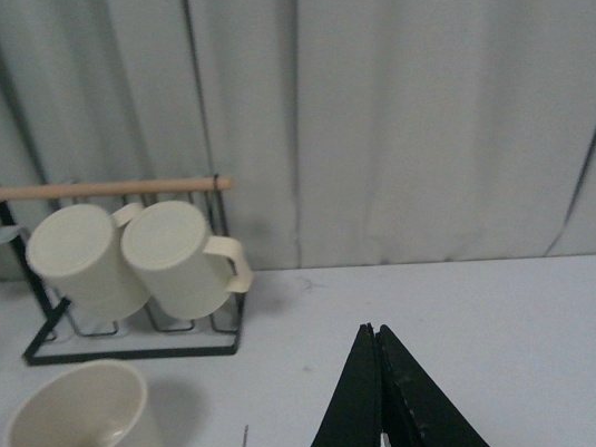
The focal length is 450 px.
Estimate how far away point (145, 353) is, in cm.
47.5
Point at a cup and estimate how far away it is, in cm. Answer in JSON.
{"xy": [86, 435], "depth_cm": 37.0}
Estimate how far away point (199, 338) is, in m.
0.492
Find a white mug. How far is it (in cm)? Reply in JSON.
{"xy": [72, 251], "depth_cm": 37.8}
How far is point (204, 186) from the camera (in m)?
0.443
